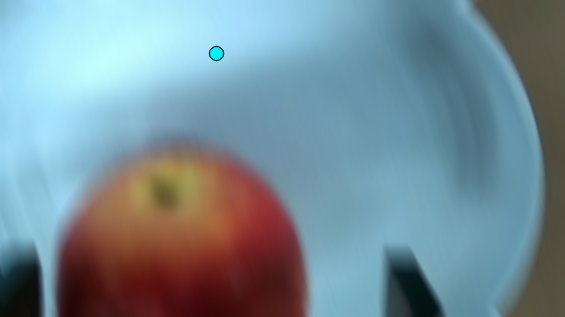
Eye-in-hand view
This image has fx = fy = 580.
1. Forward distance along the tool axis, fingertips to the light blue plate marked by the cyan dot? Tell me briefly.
Looks like 2.8cm.
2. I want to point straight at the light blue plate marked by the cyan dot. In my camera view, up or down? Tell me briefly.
Move up in the image.
